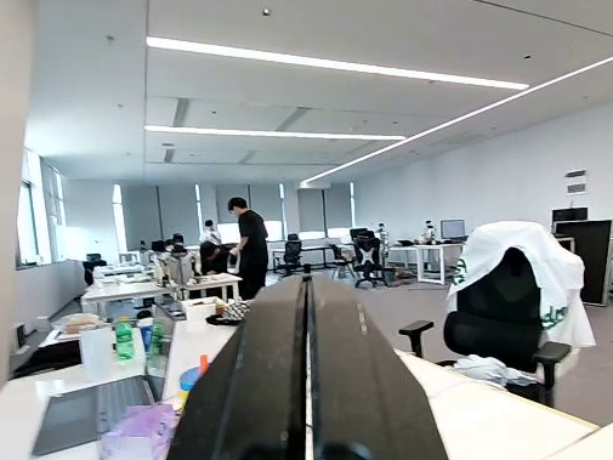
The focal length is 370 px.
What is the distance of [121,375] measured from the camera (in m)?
1.10

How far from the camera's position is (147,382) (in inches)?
40.68

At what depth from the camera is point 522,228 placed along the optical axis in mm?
1623

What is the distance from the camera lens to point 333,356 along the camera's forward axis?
0.208 feet

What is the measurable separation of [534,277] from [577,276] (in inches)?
5.80

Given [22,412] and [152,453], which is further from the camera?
[22,412]

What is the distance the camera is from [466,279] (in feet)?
5.86

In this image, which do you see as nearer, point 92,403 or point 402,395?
point 402,395

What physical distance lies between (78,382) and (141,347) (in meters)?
0.23

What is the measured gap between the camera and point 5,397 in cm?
100.3

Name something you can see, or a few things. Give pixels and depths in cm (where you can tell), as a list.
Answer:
- grey laptop (90, 410): 87.8 cm
- black office chair (506, 308)

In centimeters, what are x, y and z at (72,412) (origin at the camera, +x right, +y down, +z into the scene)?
(-58.3, 45.3, 87.7)

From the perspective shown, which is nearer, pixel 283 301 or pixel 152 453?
pixel 283 301

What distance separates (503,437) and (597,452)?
0.14 m

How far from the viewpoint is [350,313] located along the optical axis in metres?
0.07

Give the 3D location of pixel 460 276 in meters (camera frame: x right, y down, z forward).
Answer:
(0.764, 0.232, 1.822)

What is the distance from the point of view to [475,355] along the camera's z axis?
5.449ft

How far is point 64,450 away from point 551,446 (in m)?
0.93
